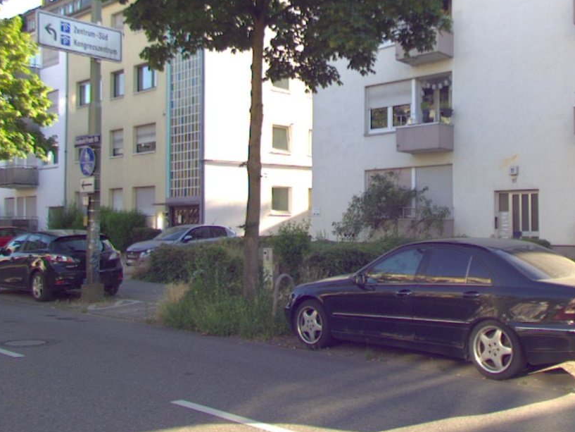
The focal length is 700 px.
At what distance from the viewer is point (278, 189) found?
108 feet

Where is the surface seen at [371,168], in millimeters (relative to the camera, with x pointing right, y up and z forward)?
(2876, 1533, 23419)

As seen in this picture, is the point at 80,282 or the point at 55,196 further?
the point at 55,196

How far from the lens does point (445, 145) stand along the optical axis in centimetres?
2075

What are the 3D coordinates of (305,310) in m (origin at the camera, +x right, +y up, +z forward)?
(0.25, -1.18, 9.14)

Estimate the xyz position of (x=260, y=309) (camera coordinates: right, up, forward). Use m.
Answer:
(-0.37, -1.33, 10.39)

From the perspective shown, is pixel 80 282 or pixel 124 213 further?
pixel 124 213

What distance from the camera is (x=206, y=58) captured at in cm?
2931

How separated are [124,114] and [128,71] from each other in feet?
6.31

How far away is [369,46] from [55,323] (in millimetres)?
6476

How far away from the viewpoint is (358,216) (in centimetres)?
2219

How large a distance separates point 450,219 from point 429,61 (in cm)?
492

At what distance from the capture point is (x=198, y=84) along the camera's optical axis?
29.6m

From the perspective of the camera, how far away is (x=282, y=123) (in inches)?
1265

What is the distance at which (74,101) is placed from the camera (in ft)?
122

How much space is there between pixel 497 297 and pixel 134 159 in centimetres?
2779

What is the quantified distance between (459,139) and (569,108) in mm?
3524

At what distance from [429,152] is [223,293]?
1230 centimetres

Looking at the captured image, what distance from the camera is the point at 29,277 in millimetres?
15450

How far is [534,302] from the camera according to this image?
6863 millimetres

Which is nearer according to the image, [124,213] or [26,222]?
[124,213]

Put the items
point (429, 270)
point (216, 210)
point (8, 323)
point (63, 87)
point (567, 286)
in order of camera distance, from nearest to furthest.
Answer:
point (567, 286), point (429, 270), point (8, 323), point (216, 210), point (63, 87)

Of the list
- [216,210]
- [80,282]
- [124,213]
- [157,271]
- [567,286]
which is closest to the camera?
[567,286]
